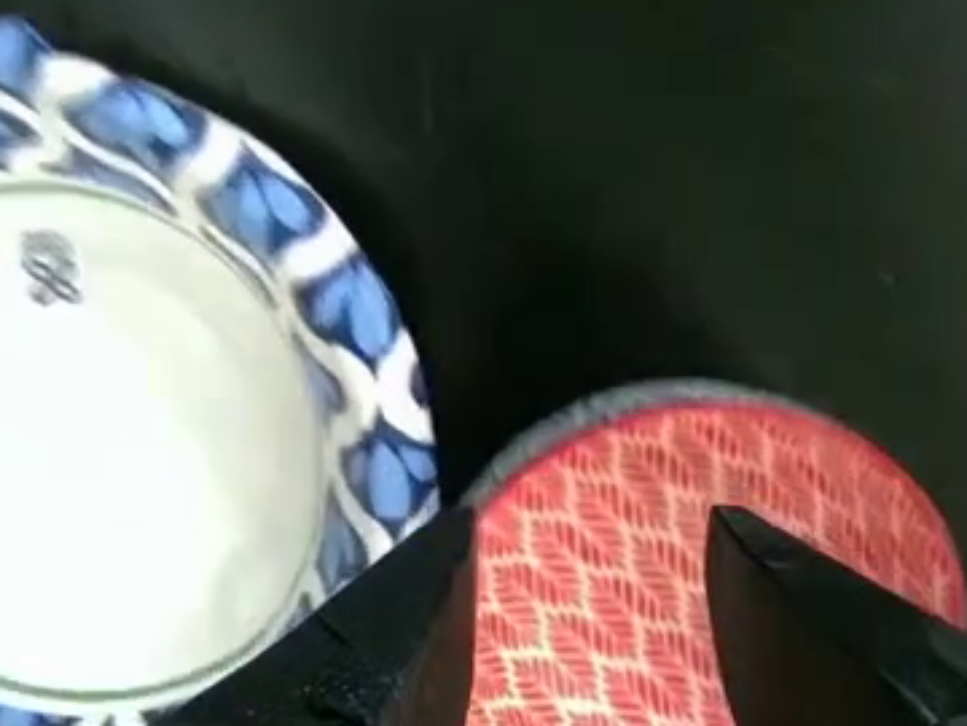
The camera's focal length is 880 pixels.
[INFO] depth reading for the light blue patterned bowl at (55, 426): 8.3 in.
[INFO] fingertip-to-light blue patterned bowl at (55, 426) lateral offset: Left 5.0 in.
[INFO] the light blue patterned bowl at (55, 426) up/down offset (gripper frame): Down 0.9 in.
